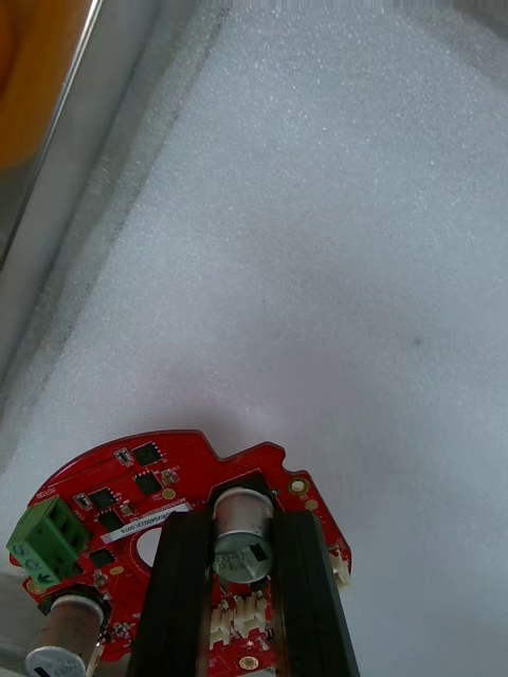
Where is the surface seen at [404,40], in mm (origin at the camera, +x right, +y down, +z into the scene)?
(41, -73, 105)

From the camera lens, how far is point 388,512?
0.153 metres

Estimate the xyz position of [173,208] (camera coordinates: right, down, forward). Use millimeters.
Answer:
(-20, -34, 119)

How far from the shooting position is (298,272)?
4.89 inches

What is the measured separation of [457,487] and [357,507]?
37 mm

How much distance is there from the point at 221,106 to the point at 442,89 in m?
0.059

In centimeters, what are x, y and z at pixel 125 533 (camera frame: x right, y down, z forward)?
(-3.4, 5.9, 11.8)

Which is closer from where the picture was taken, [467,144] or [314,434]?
[467,144]

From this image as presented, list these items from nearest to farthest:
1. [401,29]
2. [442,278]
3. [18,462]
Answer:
[401,29] < [442,278] < [18,462]

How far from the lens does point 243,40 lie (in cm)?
10.5

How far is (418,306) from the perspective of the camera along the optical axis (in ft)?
0.419

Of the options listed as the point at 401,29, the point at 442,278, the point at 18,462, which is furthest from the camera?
the point at 18,462

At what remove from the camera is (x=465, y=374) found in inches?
5.32

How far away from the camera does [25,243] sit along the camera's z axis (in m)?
0.106

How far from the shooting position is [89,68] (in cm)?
9.1

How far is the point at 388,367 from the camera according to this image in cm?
13.4

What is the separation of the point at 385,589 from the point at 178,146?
18.0cm

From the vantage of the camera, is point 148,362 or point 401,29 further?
point 148,362

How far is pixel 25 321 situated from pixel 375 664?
0.657ft

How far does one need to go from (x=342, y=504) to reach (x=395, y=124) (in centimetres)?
12.6

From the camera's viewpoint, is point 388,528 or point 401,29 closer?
point 401,29

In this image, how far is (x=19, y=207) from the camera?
0.097 metres

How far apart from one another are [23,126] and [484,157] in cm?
11.8
